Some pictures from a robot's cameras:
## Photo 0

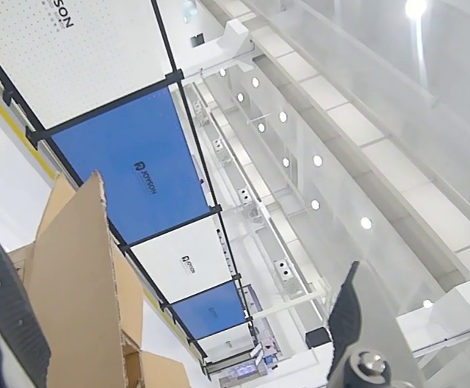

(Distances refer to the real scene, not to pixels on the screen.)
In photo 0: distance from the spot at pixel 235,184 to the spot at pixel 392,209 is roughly 2.94 m
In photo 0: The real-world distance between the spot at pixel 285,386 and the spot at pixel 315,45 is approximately 6.09 m.
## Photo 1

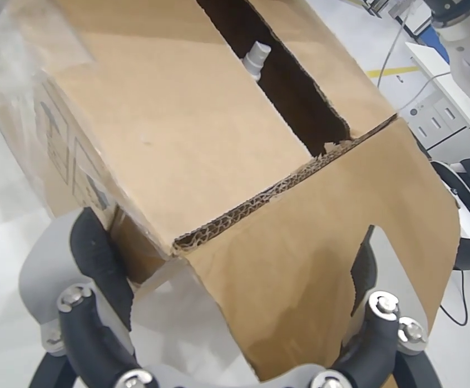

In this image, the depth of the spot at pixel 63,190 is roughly 0.15 m.
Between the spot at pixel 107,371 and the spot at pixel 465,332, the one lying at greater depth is the spot at pixel 465,332.
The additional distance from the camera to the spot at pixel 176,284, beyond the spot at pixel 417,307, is 0.16 m.
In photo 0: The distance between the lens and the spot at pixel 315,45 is 7.03 m.
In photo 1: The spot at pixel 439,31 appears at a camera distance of 0.28 m.
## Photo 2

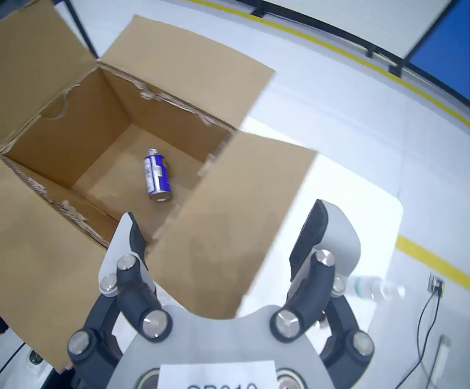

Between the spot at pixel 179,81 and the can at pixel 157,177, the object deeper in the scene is the can at pixel 157,177.
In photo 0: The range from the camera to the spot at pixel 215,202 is 3.56 m.
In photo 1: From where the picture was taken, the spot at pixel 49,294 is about 0.08 m away.
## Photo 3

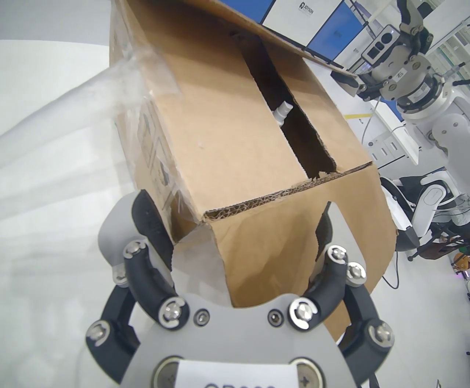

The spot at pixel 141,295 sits 0.07 m from the camera.
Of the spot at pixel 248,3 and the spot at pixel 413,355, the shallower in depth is the spot at pixel 413,355.
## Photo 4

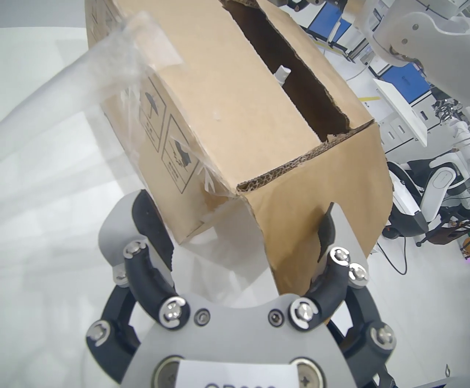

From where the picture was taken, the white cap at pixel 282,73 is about 0.21 m away.
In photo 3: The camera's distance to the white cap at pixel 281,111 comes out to 0.23 m.
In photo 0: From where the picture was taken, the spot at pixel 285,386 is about 5.76 m away.
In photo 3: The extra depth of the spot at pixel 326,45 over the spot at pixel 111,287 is 3.20 m.
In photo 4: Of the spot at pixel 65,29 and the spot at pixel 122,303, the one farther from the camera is the spot at pixel 65,29.
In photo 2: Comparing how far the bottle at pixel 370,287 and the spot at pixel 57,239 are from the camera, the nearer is the spot at pixel 57,239.
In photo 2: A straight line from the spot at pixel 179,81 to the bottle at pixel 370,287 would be 0.45 m long.
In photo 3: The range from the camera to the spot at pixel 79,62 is 0.26 m.
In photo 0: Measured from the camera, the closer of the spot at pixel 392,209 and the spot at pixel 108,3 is the spot at pixel 108,3.
